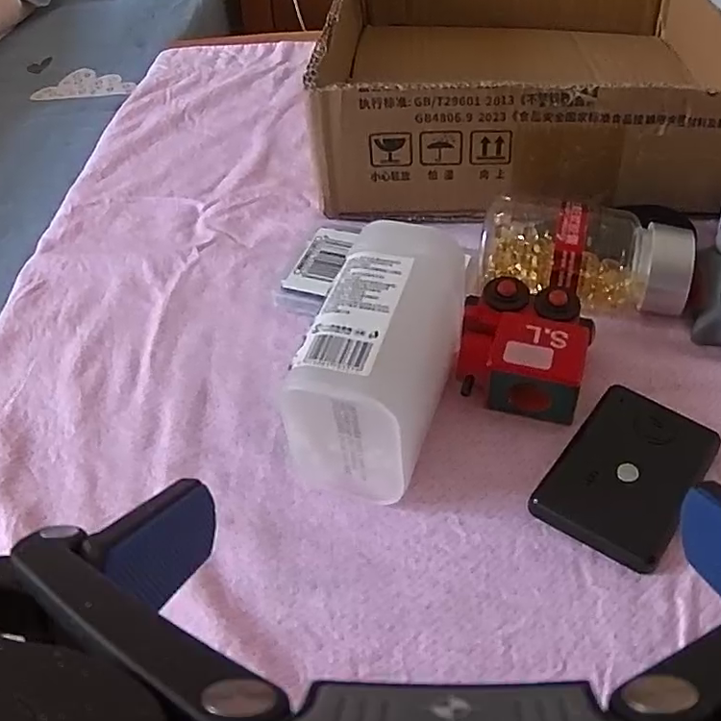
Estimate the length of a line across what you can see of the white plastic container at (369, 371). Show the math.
True size ≈ 10.0 cm
Edge pixels: (325, 487), (427, 226)
Size in pixels = √((427 - 325)² + (487 - 226)²) = 280 px
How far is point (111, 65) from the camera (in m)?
0.708
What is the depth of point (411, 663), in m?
0.205
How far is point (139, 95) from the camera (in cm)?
46.9
